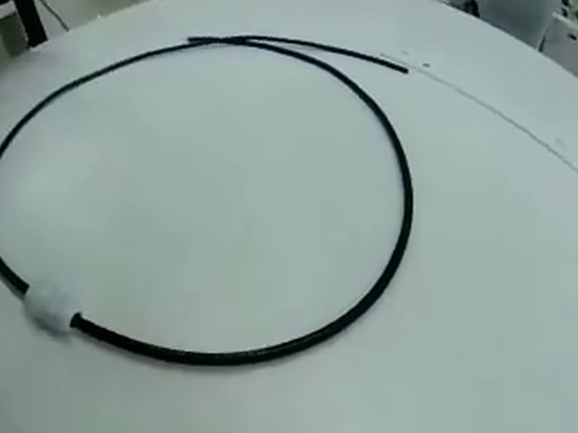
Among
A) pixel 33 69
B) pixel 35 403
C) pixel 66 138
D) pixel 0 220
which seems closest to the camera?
pixel 35 403

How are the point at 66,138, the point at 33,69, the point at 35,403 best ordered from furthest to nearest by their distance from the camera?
the point at 33,69
the point at 66,138
the point at 35,403

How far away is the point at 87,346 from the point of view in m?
0.165

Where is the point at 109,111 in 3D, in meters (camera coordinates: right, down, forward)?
(-0.160, -0.106, 0.324)

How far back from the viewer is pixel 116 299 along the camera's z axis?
0.187 metres

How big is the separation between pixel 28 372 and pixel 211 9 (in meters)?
0.594

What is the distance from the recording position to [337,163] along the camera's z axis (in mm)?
285

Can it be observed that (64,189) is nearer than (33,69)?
Yes

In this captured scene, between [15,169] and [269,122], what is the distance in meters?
0.219

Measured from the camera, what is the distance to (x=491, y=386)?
17.7cm

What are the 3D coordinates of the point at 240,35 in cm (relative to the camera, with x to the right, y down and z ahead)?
(-4.9, -24.4, 47.0)

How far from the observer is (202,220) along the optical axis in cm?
23.3

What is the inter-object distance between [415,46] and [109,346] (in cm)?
56.1

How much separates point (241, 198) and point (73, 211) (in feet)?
0.378

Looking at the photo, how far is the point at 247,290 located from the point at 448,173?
0.659ft

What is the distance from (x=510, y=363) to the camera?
0.188 m

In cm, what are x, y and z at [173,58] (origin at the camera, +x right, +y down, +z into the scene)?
(-12.2, -19.0, 41.0)

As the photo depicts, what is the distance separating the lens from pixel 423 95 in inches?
15.59

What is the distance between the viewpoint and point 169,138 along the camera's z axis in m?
0.293

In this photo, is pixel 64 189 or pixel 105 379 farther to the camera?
pixel 64 189

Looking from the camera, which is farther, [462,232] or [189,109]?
[189,109]

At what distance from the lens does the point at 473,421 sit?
16.3 cm

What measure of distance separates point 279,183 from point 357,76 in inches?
8.34
